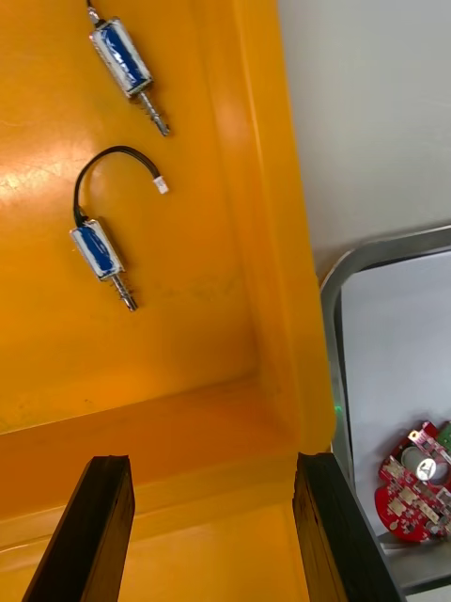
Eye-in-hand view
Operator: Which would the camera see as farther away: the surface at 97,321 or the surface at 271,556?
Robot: the surface at 271,556
